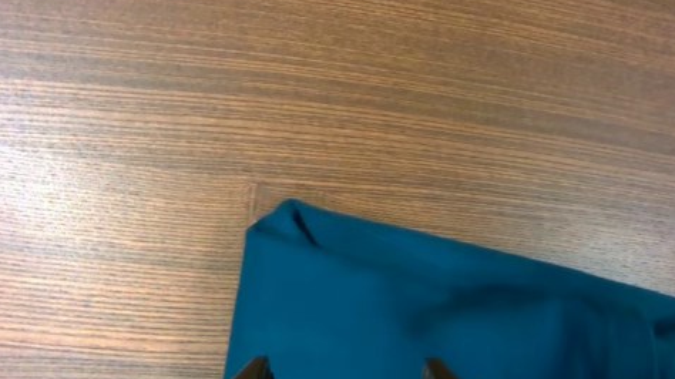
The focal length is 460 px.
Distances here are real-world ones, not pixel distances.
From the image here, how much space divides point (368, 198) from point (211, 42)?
12.1 cm

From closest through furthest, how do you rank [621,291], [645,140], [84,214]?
[84,214] < [621,291] < [645,140]

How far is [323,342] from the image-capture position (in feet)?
0.787

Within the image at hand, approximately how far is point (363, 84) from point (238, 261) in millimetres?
121

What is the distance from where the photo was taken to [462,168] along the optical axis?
0.883ft

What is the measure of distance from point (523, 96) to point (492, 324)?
0.448 feet

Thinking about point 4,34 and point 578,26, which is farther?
point 578,26

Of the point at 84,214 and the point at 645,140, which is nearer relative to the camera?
the point at 84,214

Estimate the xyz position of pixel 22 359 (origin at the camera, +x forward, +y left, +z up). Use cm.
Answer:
(23.0, 15.9, -8.6)

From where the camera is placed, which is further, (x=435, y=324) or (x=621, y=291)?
(x=621, y=291)

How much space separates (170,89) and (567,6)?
243 mm

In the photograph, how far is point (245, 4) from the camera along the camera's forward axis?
26.3cm

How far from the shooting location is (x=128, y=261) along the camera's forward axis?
0.792 ft

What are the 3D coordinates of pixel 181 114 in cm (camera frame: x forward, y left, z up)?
(25.3, 8.3, 4.0)

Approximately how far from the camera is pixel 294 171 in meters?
0.257

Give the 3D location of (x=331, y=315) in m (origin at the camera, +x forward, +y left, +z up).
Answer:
(0.243, 0.003, -0.067)

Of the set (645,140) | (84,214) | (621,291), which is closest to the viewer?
(84,214)

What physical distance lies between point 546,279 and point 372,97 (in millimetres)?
146

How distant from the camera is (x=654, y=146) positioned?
28.7cm

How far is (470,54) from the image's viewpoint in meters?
0.277

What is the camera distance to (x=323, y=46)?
0.873 ft

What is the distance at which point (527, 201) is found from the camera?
27.2cm

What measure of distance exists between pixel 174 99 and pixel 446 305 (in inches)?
7.31
